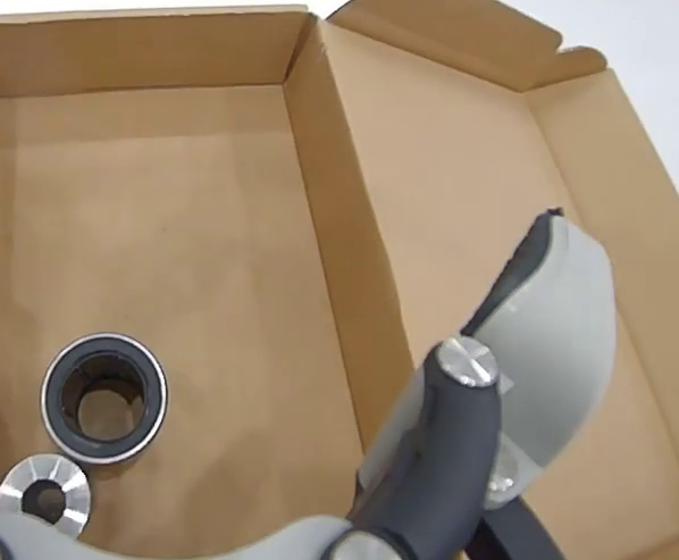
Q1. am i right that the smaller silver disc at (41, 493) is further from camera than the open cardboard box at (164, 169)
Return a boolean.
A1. false

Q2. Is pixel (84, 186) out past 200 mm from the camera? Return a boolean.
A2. true

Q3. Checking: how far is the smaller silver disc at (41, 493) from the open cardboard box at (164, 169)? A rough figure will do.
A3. ~190 mm

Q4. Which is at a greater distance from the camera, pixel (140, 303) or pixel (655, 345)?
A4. pixel (655, 345)

